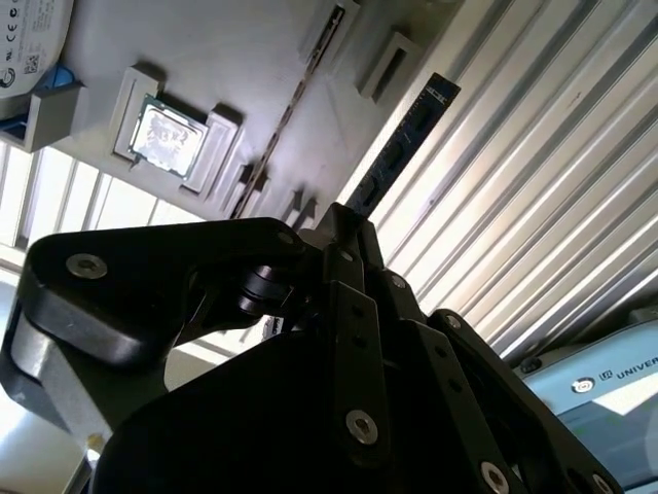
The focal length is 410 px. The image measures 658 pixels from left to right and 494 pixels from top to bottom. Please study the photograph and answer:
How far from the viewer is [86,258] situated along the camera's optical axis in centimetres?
7.4

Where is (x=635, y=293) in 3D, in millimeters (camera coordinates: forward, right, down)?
(311, 238, 37)

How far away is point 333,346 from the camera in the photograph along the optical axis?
0.076 meters

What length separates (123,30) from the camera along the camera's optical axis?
0.706 feet

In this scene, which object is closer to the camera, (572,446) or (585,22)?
(572,446)

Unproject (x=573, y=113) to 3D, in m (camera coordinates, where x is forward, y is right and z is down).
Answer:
(0.242, 0.147, -0.080)

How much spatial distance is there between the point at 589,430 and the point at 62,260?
41.5cm

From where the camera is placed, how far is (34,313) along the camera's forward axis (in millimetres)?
68

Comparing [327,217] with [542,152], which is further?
[542,152]

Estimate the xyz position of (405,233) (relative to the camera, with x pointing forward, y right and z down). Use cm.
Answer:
(28.5, 5.4, -0.9)

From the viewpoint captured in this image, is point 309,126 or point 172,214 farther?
point 172,214

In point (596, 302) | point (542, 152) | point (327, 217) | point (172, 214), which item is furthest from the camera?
point (596, 302)

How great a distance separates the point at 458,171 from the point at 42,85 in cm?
24.3

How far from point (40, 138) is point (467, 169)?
0.248 meters

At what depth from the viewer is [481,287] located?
0.309 metres

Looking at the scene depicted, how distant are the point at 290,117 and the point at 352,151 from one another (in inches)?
1.67

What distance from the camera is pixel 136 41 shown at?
0.218 meters

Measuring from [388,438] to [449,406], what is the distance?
17 mm

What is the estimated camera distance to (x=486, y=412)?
0.098 metres

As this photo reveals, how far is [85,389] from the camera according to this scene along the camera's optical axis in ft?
0.208

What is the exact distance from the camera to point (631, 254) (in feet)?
0.960

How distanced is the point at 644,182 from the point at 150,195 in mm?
324

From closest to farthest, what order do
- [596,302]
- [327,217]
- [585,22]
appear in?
[327,217] < [585,22] < [596,302]
